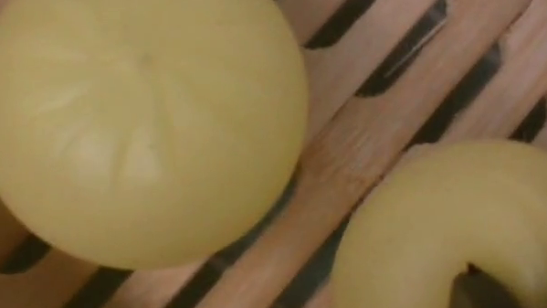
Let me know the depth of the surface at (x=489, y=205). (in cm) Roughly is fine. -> 12 cm
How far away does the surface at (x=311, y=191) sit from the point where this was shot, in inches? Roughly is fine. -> 6 in
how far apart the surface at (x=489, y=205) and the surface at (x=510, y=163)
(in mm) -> 9 mm
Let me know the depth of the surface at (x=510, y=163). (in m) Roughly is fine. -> 0.12 m
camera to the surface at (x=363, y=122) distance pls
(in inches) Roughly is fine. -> 6 in
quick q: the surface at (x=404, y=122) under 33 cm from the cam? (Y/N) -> Y
